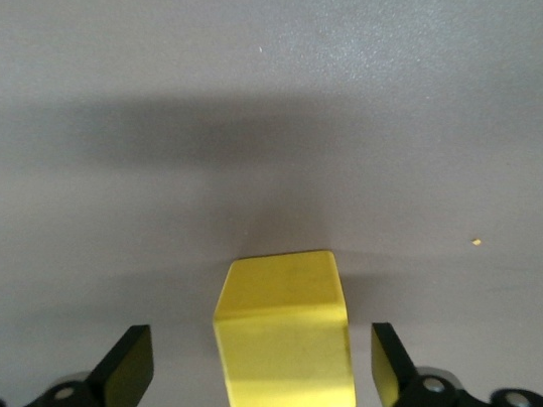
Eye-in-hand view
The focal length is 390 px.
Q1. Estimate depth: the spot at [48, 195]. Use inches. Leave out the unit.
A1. 7.4

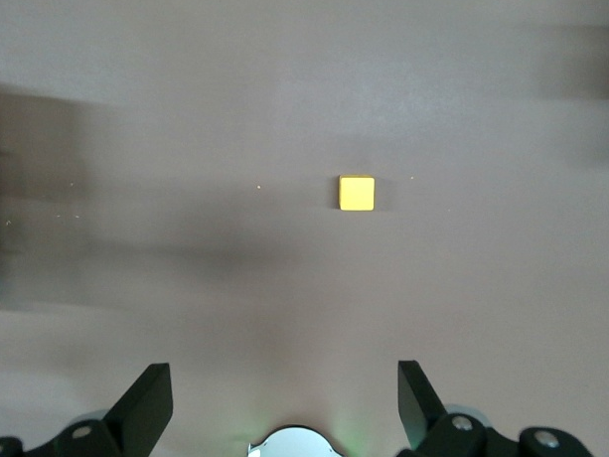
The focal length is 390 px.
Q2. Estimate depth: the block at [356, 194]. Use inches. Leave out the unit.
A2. 22.7

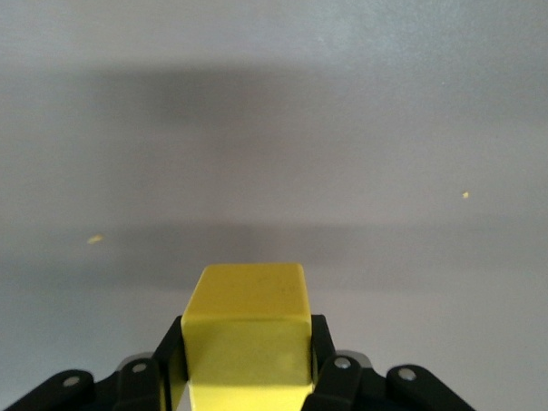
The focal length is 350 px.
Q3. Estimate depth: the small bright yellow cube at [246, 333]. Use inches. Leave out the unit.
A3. 5.2

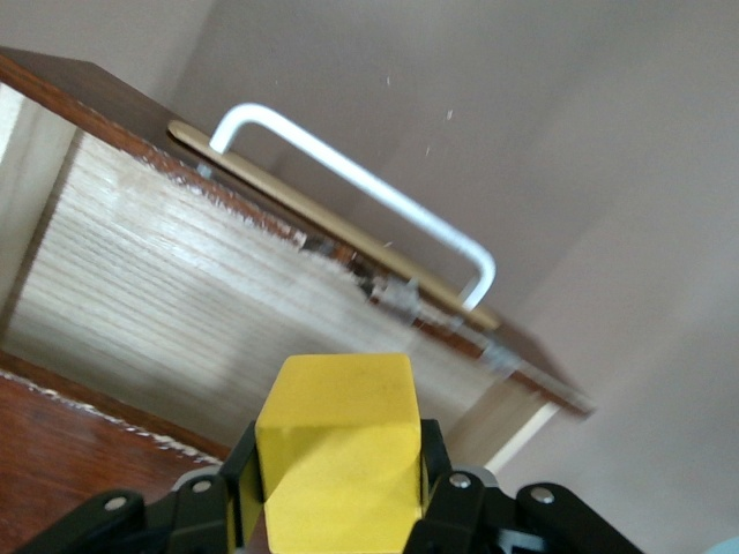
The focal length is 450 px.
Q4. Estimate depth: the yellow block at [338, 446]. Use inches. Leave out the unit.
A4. 5.1

